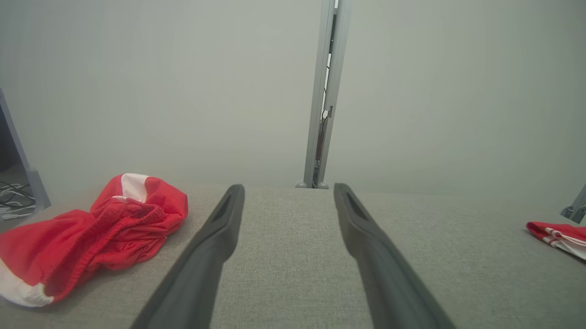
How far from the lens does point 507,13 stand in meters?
0.565

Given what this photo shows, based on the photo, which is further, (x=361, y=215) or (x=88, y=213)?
(x=88, y=213)

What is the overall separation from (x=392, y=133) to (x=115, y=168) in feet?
2.933

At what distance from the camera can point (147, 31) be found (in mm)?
563

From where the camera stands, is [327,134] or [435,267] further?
[327,134]

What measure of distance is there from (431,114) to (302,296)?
26.82 inches

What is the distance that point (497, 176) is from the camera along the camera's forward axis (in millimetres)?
770

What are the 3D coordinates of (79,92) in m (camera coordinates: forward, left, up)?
(0.616, 0.611, 0.237)

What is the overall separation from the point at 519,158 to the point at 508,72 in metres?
0.307

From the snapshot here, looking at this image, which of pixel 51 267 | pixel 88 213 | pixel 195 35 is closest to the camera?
pixel 51 267

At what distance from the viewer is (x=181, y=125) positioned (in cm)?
66.7

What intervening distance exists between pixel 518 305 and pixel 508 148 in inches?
28.25

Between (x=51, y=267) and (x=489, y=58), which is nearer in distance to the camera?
(x=51, y=267)

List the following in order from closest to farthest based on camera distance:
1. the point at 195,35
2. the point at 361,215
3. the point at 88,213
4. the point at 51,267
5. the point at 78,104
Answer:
the point at 361,215
the point at 51,267
the point at 88,213
the point at 195,35
the point at 78,104

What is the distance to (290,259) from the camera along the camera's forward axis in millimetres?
274

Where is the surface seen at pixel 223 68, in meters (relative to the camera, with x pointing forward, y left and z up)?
(0.607, 0.189, 0.288)

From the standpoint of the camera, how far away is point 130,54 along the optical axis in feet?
1.911

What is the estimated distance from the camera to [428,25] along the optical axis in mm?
579

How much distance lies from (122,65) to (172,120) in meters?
0.187

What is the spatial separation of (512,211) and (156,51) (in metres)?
0.923

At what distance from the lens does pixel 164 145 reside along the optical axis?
691 millimetres

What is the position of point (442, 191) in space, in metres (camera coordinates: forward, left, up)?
(0.788, -0.528, -0.059)

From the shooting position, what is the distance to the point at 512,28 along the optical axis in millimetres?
580
